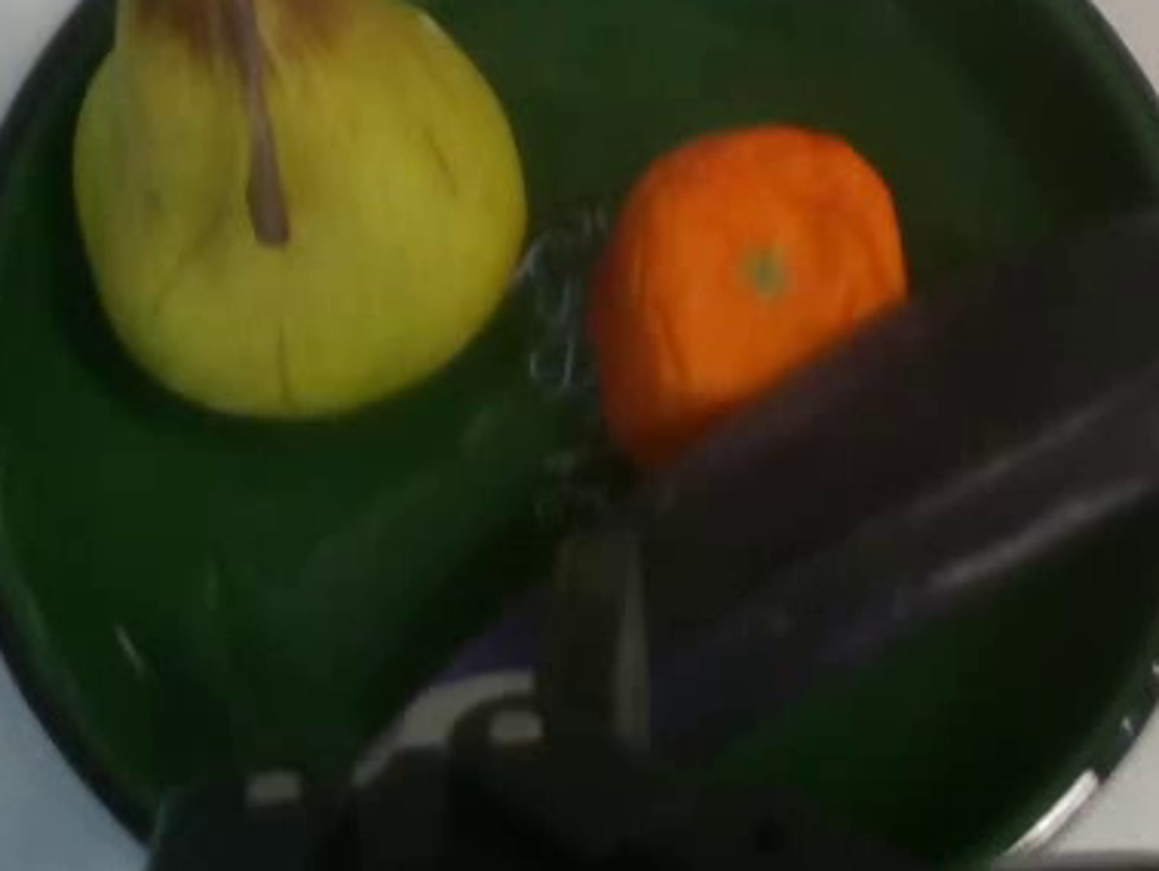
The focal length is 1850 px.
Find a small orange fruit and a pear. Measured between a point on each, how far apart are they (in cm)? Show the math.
Small orange fruit: pixel (755, 246), depth: about 30.8 cm
Pear: pixel (292, 154), depth: about 27.7 cm
Gap across the image: about 7.1 cm
Depth gap = 30.8 - 27.7 = 3.1 cm
Distance = sqrt(gap across the image^2 + depth gap^2) = sqrt(7.1^2 + 3.1^2) = 7.7 cm
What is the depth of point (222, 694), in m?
0.317
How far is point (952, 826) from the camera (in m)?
0.311
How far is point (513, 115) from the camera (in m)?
0.363
